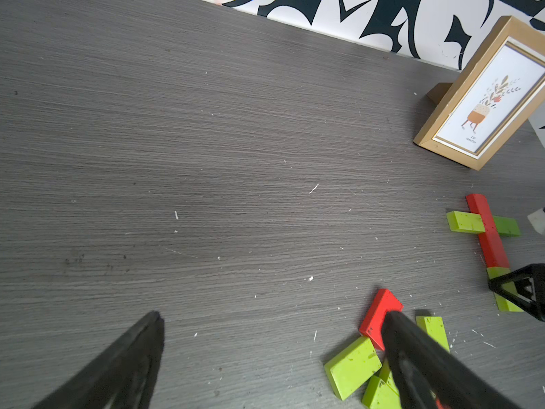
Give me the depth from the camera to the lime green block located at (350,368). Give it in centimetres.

24.4cm

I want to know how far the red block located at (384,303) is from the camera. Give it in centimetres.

28.2cm

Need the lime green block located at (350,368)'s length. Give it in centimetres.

6.1cm

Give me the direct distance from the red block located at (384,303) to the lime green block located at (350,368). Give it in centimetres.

8.3cm

